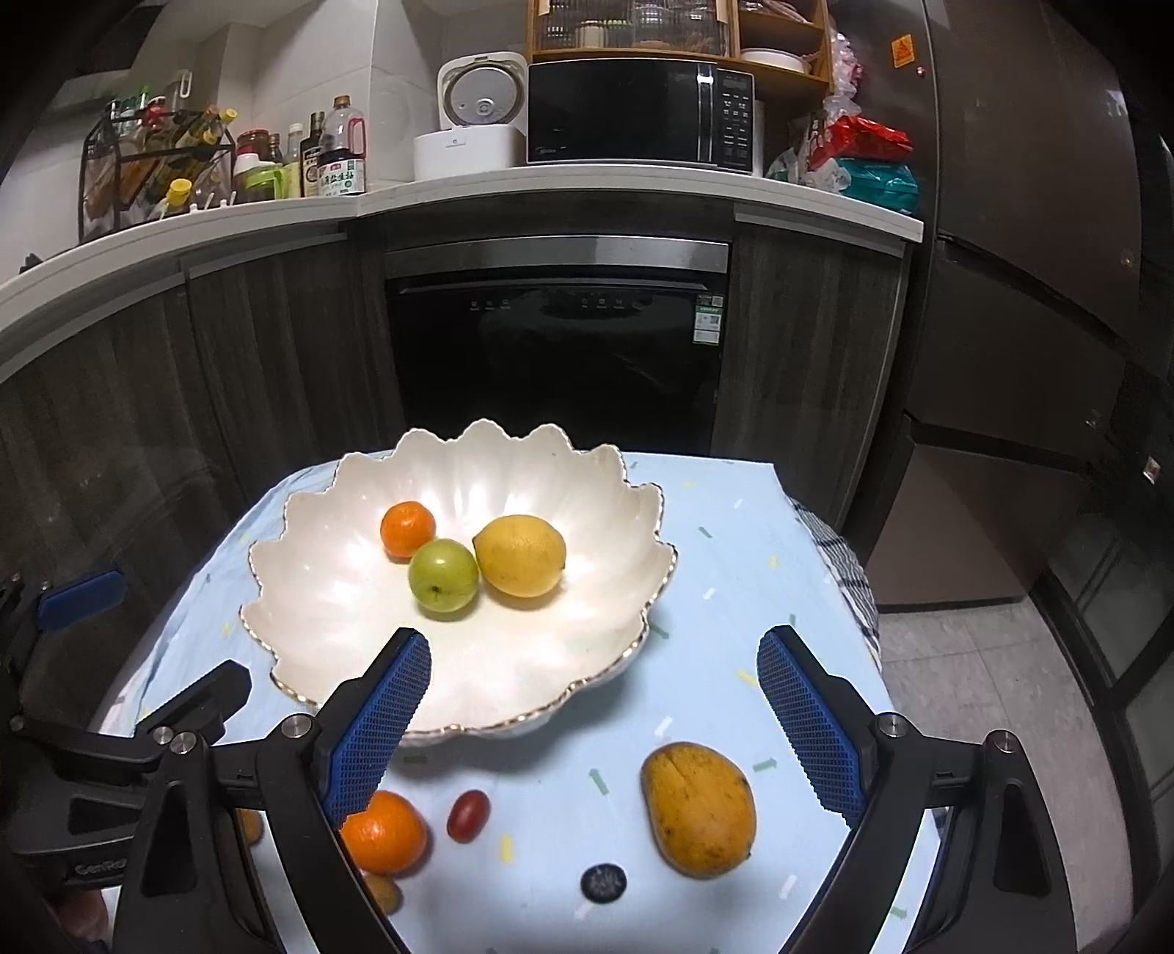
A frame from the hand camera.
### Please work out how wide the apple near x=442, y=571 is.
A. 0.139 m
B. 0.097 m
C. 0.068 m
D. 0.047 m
D.

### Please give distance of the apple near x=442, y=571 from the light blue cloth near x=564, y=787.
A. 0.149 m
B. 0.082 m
A.

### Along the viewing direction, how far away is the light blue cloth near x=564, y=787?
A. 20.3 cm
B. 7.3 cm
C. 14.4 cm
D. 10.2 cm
A.

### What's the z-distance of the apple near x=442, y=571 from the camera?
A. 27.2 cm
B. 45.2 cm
A.

